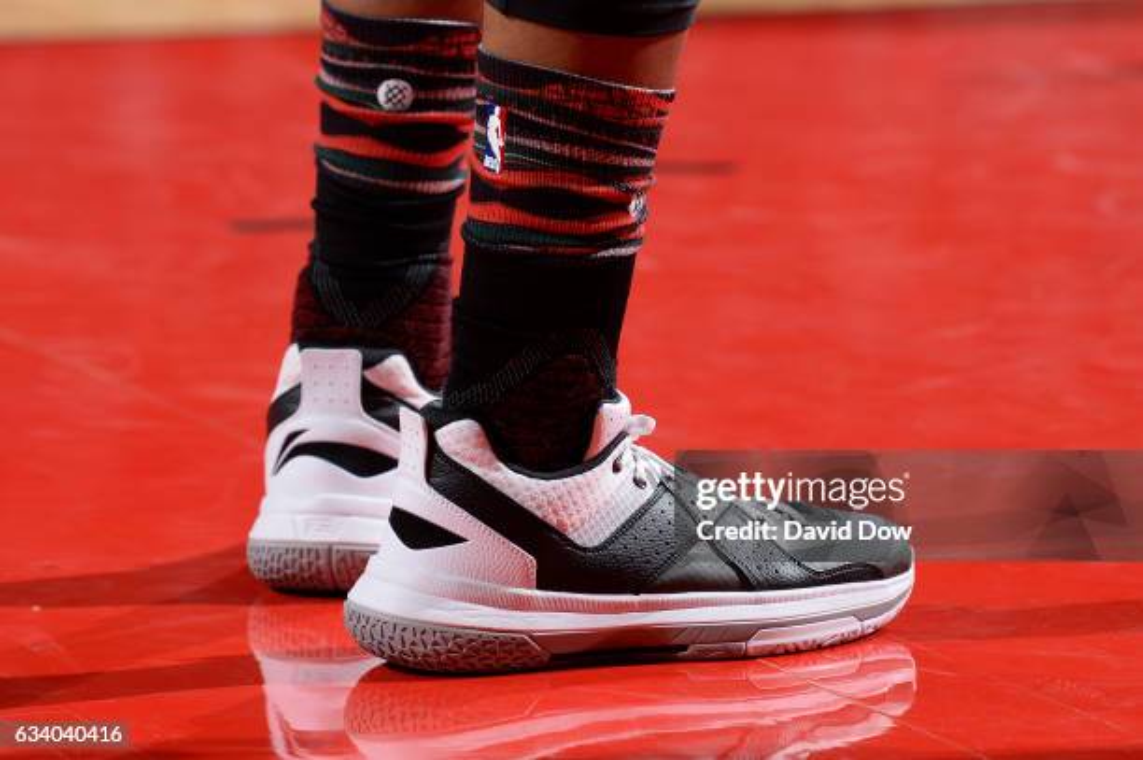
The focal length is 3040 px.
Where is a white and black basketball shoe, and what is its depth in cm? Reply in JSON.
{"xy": [598, 564], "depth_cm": 171.4}
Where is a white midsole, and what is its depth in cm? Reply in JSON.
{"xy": [607, 605], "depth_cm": 171.5}
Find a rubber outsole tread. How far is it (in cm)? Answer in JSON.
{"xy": [531, 656], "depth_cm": 171.0}
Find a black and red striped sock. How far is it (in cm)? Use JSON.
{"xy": [550, 254], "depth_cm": 166.9}
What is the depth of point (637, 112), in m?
1.662
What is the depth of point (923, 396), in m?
2.329
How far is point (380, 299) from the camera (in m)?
1.897
